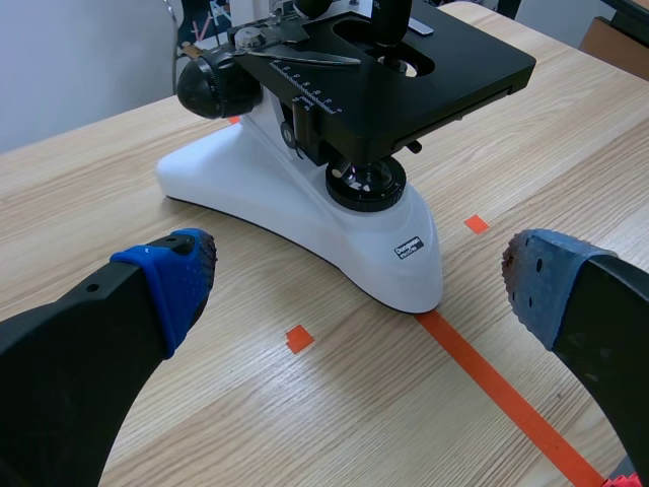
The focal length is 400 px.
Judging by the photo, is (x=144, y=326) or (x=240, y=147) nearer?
(x=144, y=326)

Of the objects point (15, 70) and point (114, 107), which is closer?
point (15, 70)

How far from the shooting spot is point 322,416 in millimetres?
291

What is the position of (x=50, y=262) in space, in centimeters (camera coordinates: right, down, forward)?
(-26.0, 1.1, 36.9)

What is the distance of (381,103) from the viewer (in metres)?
0.212

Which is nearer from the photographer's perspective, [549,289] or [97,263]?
[549,289]

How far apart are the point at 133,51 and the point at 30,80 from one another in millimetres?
320

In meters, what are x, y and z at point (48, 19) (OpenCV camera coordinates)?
(-0.771, -0.637, 1.088)

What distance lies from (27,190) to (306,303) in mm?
333

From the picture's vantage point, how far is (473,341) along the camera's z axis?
0.330 meters

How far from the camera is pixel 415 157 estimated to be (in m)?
0.468

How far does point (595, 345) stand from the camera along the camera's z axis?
85mm

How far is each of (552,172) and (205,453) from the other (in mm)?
453

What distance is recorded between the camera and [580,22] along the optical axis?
1.588 m

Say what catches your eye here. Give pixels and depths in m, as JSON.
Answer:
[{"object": "microscope", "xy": [255, 198], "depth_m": 0.354}]

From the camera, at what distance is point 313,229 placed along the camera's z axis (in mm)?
335

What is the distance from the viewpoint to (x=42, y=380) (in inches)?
2.54

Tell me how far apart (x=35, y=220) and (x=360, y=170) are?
33.3 cm
